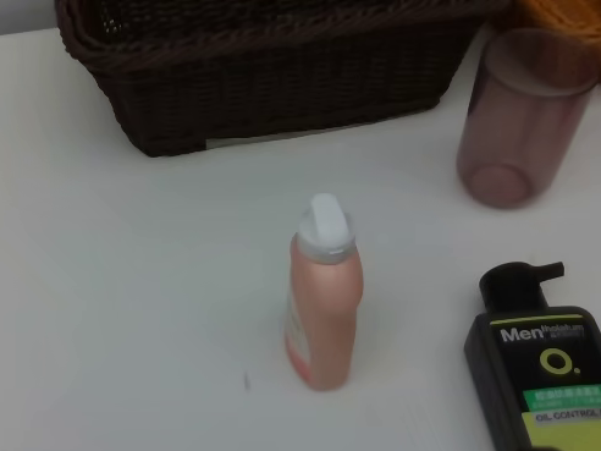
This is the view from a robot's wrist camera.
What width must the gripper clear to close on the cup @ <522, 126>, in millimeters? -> 64
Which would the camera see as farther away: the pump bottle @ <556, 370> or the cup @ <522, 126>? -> cup
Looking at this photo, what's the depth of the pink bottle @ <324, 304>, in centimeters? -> 35.6
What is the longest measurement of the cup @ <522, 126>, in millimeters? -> 112
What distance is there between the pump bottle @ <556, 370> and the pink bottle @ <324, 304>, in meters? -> 0.125
